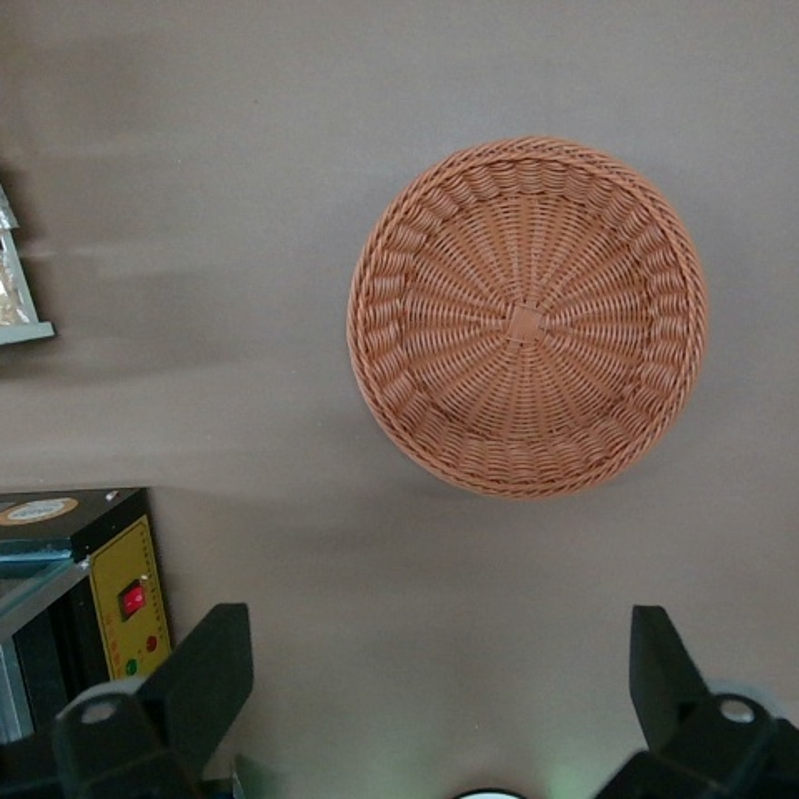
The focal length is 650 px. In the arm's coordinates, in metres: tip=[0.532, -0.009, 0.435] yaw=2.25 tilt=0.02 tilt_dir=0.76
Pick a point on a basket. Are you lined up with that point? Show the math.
Basket: at (528, 308)
Going straight down, the gripper lands at: (476, 378)
Error right in the picture ≈ 0.047 m
Error up in the picture ≈ 0.061 m
Picture right, in the arm's axes = (cos(yaw), sin(yaw)) = (cos(2.25), sin(2.25)) = (-0.628, 0.778)
Picture up, in the arm's axes = (-sin(yaw), cos(yaw)) = (-0.778, -0.628)
Move = error right · picture right + error up · picture up = 0.047 · (-0.628, 0.778) + 0.061 · (-0.778, -0.628) = (-0.077, -0.002) m
New position = tip + move = (0.532, -0.009) + (-0.077, -0.002) = (0.455, -0.011) m
Distance to move = √((-0.077)² + (-0.002)²) = 0.077 m
Lined up (within 0.02 m)? 0.077 ≥ 0.02, so no
